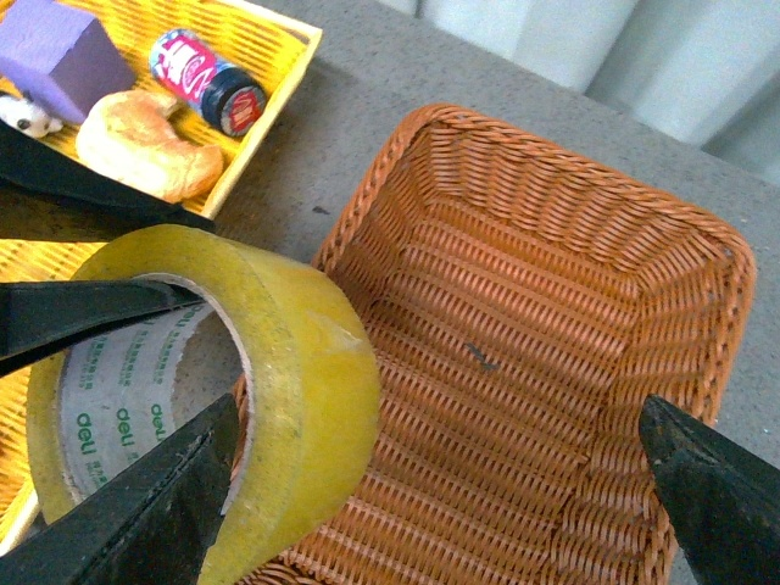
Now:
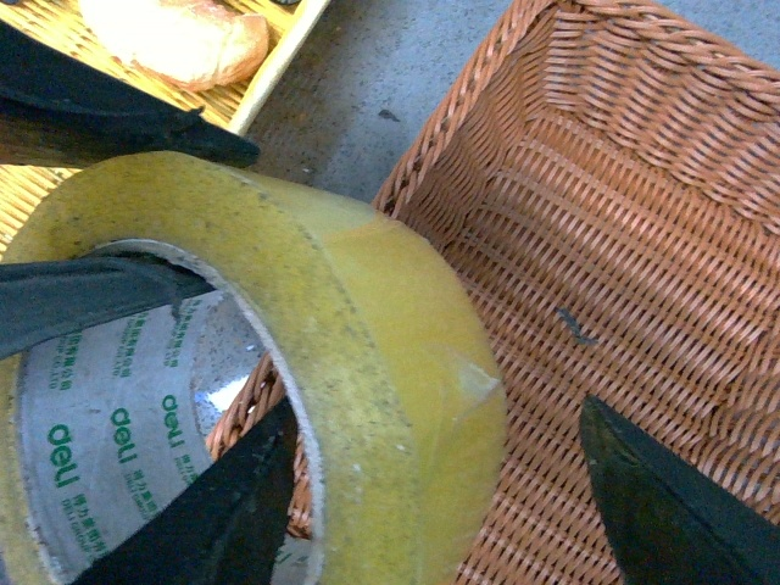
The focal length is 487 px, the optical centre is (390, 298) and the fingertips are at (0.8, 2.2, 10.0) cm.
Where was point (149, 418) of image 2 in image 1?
[142, 418]
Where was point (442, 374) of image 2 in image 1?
[320, 328]
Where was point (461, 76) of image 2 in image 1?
[365, 177]
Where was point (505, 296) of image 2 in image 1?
[422, 338]
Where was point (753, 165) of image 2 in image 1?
[591, 221]
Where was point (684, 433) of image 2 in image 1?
[578, 433]
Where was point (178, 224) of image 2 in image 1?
[171, 261]
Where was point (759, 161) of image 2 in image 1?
[594, 218]
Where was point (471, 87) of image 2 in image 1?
[373, 184]
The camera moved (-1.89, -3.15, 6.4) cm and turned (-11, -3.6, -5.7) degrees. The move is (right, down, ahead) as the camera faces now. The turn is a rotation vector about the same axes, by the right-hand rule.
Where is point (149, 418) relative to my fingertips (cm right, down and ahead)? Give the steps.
Same point in image 1: (142, 418)
Lens distortion: small
Without the rotation = (142, 418) rotated by (11, 3.6, 5.7) degrees = (179, 298)
Disparity in y = 298 - 418 = -120 px
Pixels from centre = 298 - 298 = 0 px
Depth = (focal length · move down - pixels from centre · move ahead) / disparity = (487 · (-3.15) - 0 · 6.4) / (-120) = (-1534.05 - 0) / (-120) = -1534.05 / (-120) = 12.8 cm
Right of the camera = (x - centre x) · depth / focal length = (149 - 390) · 12.8 / 487 = -6.3 cm
Down from the camera = (y - centre y) · depth / focal length = (418 - 298) · 12.8 / 487 = 3.2 cm
From the fingertips = (right, down, depth) - fingertips = (-6.3, 3.2, 12.8) - (0.8, 2.2, 10.0) = (-7.1, 1.0, 2.8) cm
Would the fingertips close on that exact spot? no
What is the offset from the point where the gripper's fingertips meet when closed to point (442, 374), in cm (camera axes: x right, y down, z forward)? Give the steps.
Same point in image 1: (320, 328)
Lens distortion: small
Without the rotation = (320, 328) rotated by (11, 3.6, 5.7) degrees = (353, 229)
Disparity in y = 229 - 374 = -145 px
Pixels from centre = 229 - 298 = -69 px
Depth = (focal length · move down - pixels from centre · move ahead) / disparity = (487 · (-3.15) - (-69) · 6.4) / (-145) = (-1534.05 - (-441.6)) / (-145) = -1092.45 / (-145) = 7.5 cm
Right of the camera = (x - centre x) · depth / focal length = (442 - 390) · 7.5 / 487 = 0.8 cm
Down from the camera = (y - centre y) · depth / focal length = (374 - 298) · 7.5 / 487 = 1.2 cm
From the fingertips = (right, down, depth) - fingertips = (0.8, 1.2, 7.5) - (0.8, 2.2, 10.0) = (0.0, -1.0, -2.5) cm
Would the fingertips close on that exact spot? no
